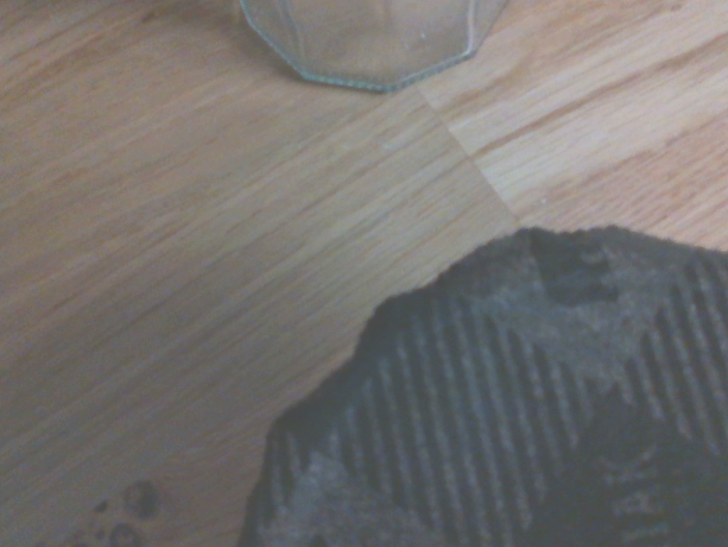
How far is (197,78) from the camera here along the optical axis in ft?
0.714

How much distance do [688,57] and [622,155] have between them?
3.2 centimetres

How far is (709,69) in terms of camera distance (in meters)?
0.207

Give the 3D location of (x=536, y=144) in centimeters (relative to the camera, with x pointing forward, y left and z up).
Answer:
(20.3, -4.1, 3.1)

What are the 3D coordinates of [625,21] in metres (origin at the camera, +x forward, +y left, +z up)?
(0.213, -0.066, 0.064)

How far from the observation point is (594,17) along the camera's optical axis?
214 mm

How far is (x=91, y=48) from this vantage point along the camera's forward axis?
22.4 centimetres

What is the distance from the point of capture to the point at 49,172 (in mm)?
211

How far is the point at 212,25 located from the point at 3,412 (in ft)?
0.362

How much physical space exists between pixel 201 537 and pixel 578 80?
0.137 m

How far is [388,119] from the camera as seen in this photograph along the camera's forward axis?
20.9 centimetres

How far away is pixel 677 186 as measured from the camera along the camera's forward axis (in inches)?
7.74

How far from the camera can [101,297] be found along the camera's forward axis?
0.198 meters

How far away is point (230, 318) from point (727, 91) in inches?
5.13

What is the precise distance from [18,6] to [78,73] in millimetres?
29

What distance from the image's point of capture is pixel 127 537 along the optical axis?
17.9 cm

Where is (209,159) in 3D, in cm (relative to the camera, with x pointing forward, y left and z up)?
(20.9, 3.8, 2.8)

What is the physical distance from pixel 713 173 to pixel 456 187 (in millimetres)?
59
